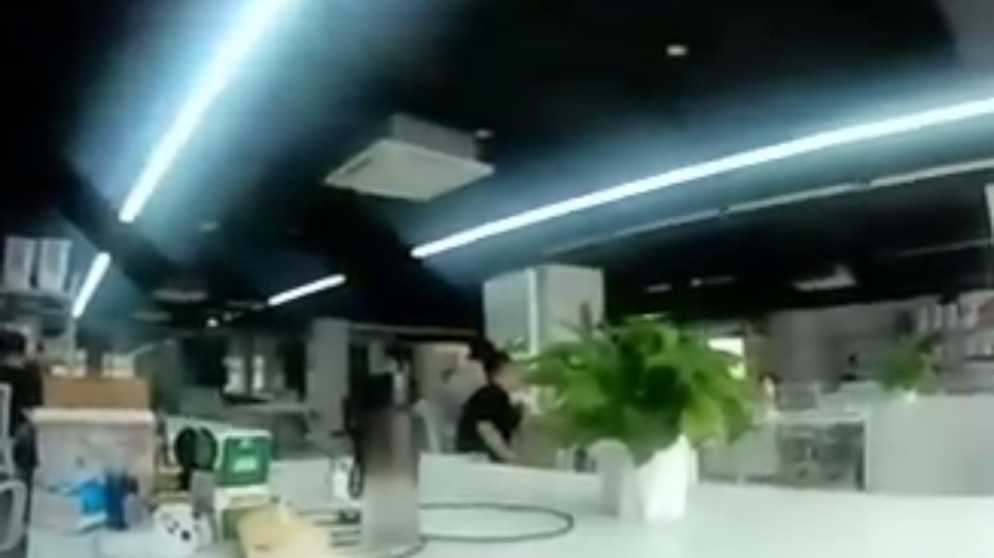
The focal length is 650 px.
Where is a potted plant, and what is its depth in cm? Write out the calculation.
Location: (641, 388)
Edges: (592, 446), (729, 353)
Size in pixels = √((729 − 592)² + (446 − 353)²) = 166 px
Actual size ≈ 24.9 cm
Distance = focal length × actual size / size in pixels = 650 × 24.9 / 166 = 97.5 cm
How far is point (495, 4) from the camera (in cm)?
276.0
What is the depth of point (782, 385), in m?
5.319
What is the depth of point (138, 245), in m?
5.236
